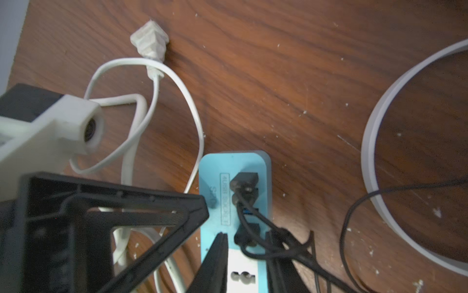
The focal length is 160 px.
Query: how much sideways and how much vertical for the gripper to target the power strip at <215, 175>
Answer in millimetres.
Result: left 19 mm, up 24 mm
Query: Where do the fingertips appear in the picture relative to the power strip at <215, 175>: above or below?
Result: below
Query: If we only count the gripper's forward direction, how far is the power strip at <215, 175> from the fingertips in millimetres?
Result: 27 mm
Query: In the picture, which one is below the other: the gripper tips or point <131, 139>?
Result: the gripper tips
